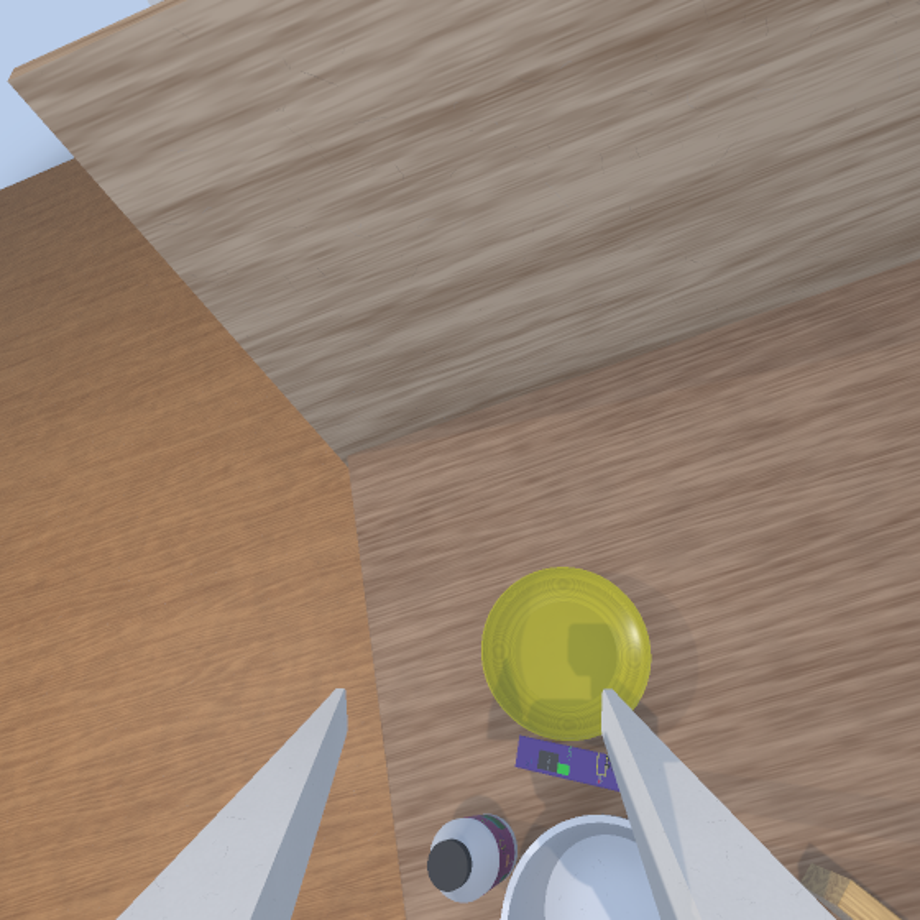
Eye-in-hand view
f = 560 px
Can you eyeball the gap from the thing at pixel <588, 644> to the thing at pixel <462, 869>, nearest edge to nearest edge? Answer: ~3.1 inches.
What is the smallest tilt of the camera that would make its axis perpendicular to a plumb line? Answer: ~56 deg.
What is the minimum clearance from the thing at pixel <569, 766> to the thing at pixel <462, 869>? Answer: ~2.1 inches.
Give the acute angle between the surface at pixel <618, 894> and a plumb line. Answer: ~90 deg.
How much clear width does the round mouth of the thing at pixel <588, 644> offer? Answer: ~6.5 inches.
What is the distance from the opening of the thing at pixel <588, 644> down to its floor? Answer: ~0.8 inches.
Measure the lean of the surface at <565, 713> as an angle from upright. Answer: ~66 deg.
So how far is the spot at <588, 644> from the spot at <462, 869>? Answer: ~9.6 inches.
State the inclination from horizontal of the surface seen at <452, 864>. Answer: ~0 deg.
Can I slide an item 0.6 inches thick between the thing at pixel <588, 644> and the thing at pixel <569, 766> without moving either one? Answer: No.
